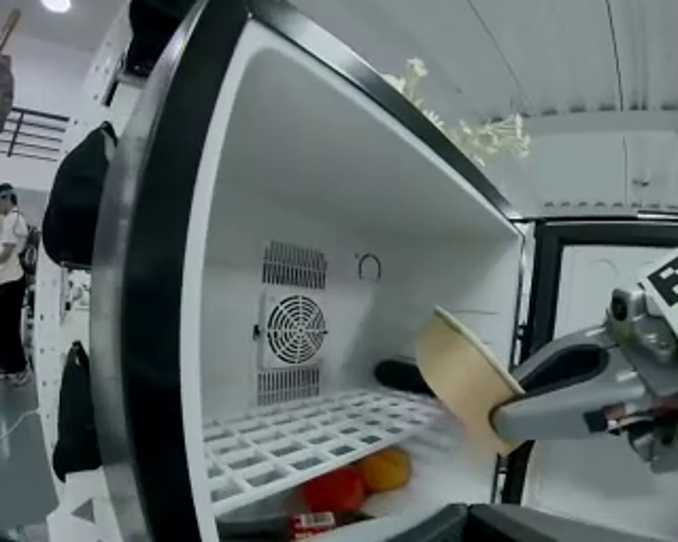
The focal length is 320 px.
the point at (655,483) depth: 17.9 cm
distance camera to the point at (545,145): 265.2 cm
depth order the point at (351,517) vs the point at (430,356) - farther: the point at (351,517)
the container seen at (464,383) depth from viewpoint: 18.7 cm
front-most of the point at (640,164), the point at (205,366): the point at (205,366)
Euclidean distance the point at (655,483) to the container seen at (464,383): 29.4 cm
